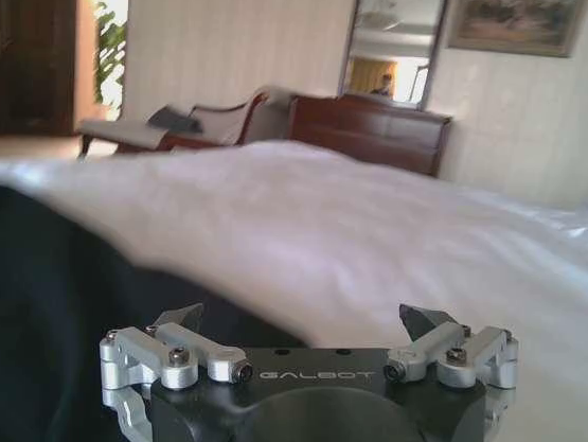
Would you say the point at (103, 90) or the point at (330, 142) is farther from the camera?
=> point at (103, 90)
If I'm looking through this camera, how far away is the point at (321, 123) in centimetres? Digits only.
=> 304
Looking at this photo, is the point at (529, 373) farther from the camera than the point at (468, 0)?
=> no
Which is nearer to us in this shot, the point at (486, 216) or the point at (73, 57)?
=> point at (486, 216)
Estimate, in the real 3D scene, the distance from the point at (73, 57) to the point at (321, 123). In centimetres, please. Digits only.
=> 308
